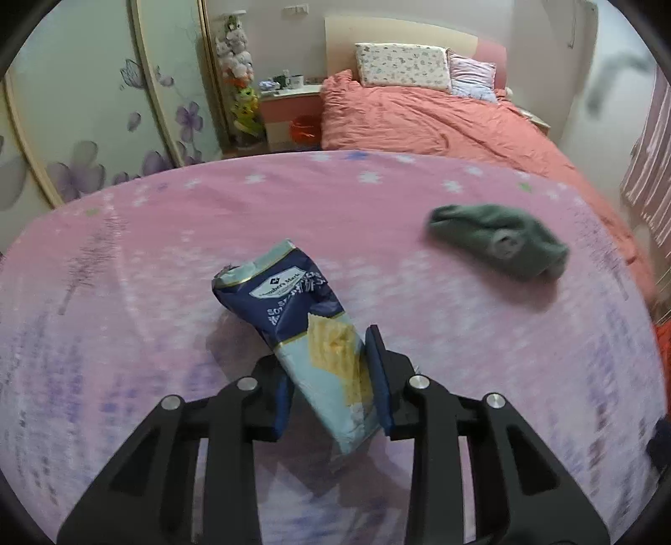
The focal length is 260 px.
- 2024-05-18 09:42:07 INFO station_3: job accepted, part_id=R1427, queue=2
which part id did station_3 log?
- The logged part id is R1427.
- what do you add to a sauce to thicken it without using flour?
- a cornstarch slurry
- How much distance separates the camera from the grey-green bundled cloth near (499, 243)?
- About 14.8 cm.
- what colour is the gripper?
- mostly black
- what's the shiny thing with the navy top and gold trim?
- It's a sealed snack-style packet.
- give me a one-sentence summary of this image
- A black two-fingered gripper is at a packet on a pink and purple floral surface, with a bundled cloth nearby and a bedroom behind.
